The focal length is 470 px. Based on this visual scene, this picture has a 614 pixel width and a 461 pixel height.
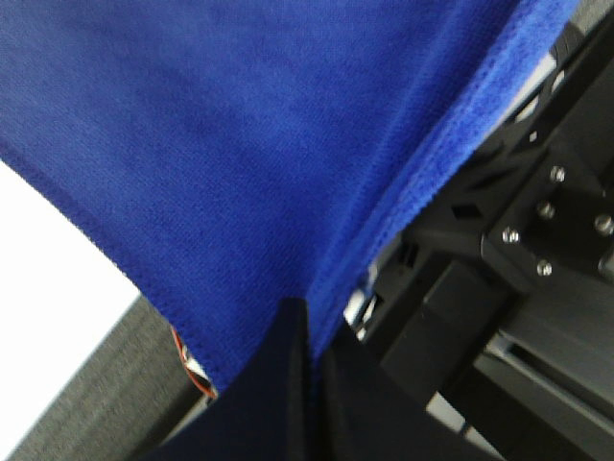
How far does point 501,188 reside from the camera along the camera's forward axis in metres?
0.33

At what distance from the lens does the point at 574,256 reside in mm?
268

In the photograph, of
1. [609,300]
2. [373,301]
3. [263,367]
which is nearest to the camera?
[263,367]

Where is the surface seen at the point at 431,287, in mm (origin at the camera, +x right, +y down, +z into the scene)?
(100, 62, 378)

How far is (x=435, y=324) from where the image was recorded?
1.243 feet

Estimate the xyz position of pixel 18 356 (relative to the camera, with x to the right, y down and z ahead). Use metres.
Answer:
(-0.156, 0.080, 0.261)

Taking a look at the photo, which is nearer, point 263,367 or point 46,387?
point 263,367

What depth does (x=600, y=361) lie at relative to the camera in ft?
1.07

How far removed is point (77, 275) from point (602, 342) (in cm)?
34.4

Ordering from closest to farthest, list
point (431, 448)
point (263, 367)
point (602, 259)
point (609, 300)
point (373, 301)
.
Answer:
1. point (431, 448)
2. point (263, 367)
3. point (602, 259)
4. point (609, 300)
5. point (373, 301)

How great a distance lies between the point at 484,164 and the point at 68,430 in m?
1.03

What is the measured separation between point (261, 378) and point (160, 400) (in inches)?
43.73

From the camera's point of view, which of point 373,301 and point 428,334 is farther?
point 373,301

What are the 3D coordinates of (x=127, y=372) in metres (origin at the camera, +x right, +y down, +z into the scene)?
(-0.385, 0.351, 1.033)

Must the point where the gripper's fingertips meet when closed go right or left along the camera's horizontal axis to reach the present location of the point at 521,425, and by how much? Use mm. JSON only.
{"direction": "right", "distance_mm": 148}

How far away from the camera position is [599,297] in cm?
35.3

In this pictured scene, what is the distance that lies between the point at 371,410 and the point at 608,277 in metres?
0.24

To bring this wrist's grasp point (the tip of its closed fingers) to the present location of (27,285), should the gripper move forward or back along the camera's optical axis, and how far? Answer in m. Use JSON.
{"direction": "forward", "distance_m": 0.134}

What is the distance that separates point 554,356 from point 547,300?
0.05 meters

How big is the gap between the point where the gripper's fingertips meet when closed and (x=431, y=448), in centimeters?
6.2

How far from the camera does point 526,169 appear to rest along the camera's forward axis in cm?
30.8

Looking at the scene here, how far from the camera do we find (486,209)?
1.062 feet

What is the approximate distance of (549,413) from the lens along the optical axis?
40.7 centimetres

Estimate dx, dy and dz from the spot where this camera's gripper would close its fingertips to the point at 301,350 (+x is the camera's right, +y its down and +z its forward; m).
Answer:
(-0.001, -0.004, -0.028)

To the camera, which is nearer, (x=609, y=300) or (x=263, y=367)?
(x=263, y=367)

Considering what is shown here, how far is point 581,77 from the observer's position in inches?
14.63

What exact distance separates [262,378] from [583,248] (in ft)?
0.80
